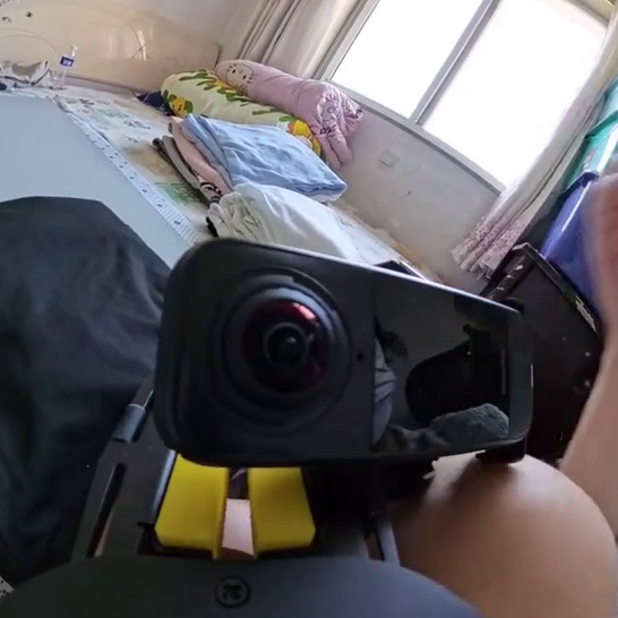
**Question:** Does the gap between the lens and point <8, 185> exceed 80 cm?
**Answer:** No

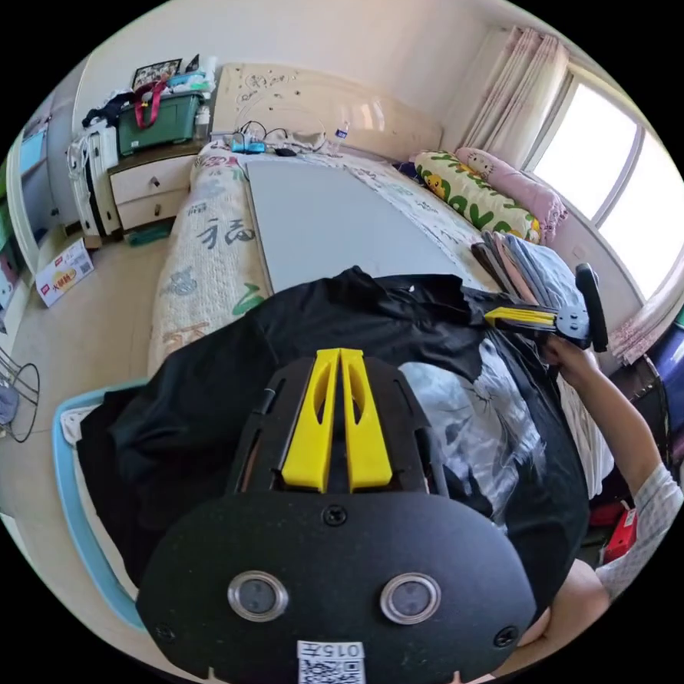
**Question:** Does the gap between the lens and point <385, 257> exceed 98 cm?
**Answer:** No

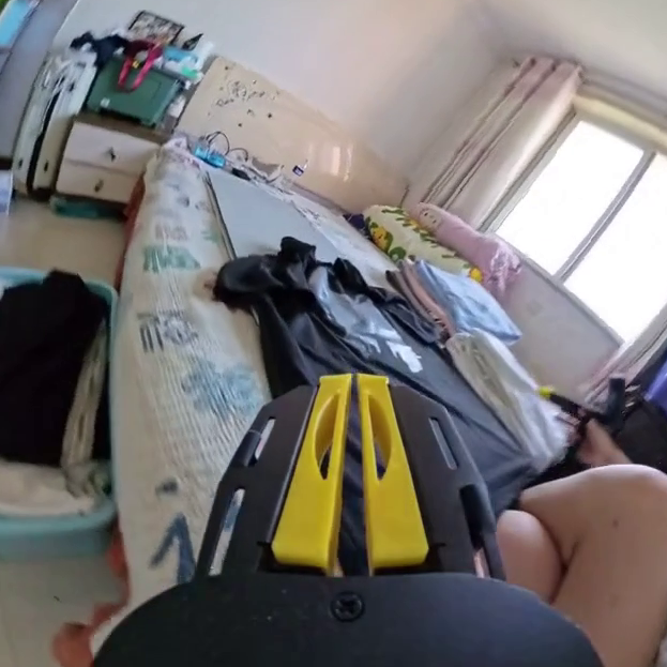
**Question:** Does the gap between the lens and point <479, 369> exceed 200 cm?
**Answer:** No

